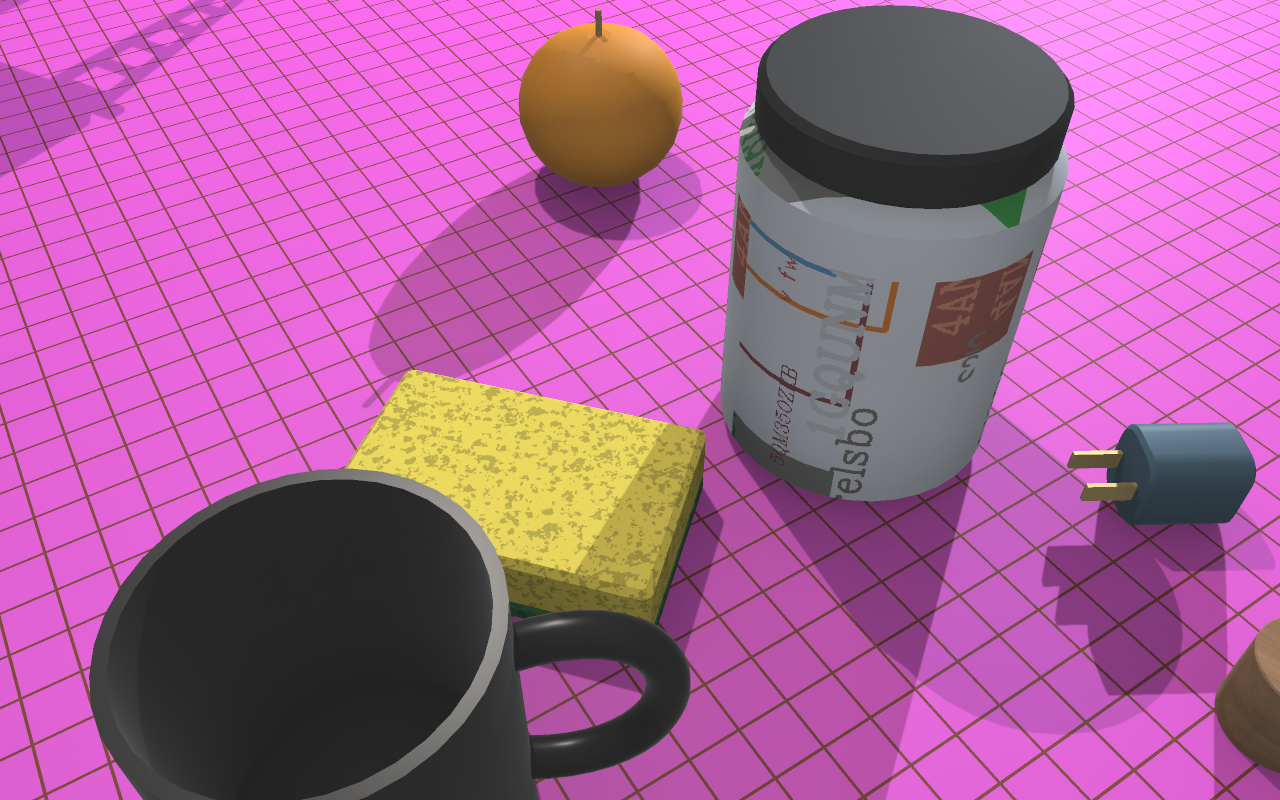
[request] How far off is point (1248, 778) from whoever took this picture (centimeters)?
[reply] 27.3
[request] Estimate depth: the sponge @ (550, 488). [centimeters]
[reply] 30.6
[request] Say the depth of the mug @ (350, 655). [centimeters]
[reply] 27.7
